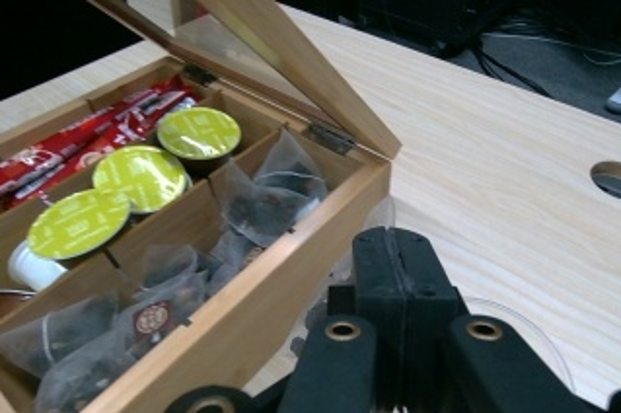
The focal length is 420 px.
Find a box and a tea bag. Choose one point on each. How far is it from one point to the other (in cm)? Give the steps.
Box: at (217, 349), depth ~ 20.5 cm
Tea bag: at (36, 345), depth ~ 19.8 cm
Offset in the image plane ~ 8.4 cm
Depth offset = 20.5 - 19.8 = 0.7 cm
Straight-line distance = sqrt(offset in the image plane**2 + depth offset**2) = sqrt(8.4**2 + 0.7**2) = 8.4 cm
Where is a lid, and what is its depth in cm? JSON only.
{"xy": [143, 172], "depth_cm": 26.7}
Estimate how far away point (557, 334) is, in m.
0.270
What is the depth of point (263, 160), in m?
0.283
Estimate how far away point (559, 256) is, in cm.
31.1
